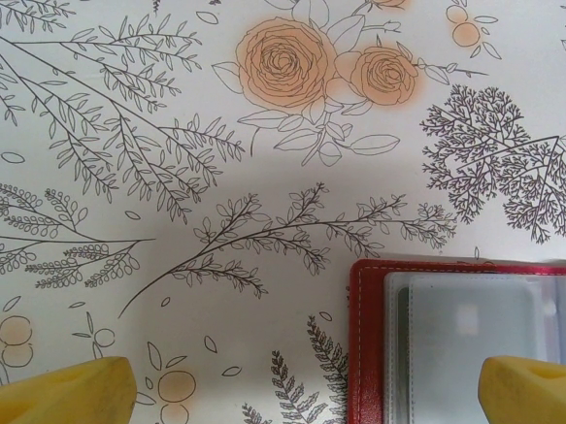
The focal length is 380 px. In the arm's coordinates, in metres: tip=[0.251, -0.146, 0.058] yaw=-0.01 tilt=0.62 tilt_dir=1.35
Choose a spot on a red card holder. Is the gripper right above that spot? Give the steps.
Red card holder: at (365, 402)
Spot straight below the gripper: (302, 346)
Error right in the image ≈ 0.022 m
Error up in the image ≈ -0.020 m
Image right, in the arm's axes = (cos(yaw), sin(yaw)) = (cos(-0.01), sin(-0.01)) = (1.000, -0.010)
Image up, in the arm's axes = (-sin(yaw), cos(yaw)) = (0.010, 1.000)
Move = error right * image right + error up * image up = 0.022 * (1.000, -0.010) + (-0.020) * (0.010, 1.000) = (0.022, -0.020) m
Target = tip + move = (0.251, -0.146) + (0.022, -0.020) = (0.273, -0.166) m
Length of the move = sqrt(0.022^2 + (-0.020)^2) = 0.030 m
Lined up (within 0.02 m)? 0.030 >= 0.02, so no
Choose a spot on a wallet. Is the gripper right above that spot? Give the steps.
Wallet: at (428, 322)
Spot straight below the gripper: (302, 346)
Error right in the image ≈ 0.049 m
Error up in the image ≈ 0.007 m
Image right, in the arm's axes = (cos(yaw), sin(yaw)) = (cos(-0.01), sin(-0.01)) = (1.000, -0.010)
Image up, in the arm's axes = (-sin(yaw), cos(yaw)) = (0.010, 1.000)
Move = error right * image right + error up * image up = 0.049 * (1.000, -0.010) + 0.007 * (0.010, 1.000) = (0.049, 0.007) m
Target = tip + move = (0.251, -0.146) + (0.049, 0.007) = (0.300, -0.139) m
Length of the move = sqrt(0.049^2 + 0.007^2) = 0.049 m
Lined up (within 0.02 m)? 0.049 >= 0.02, so no
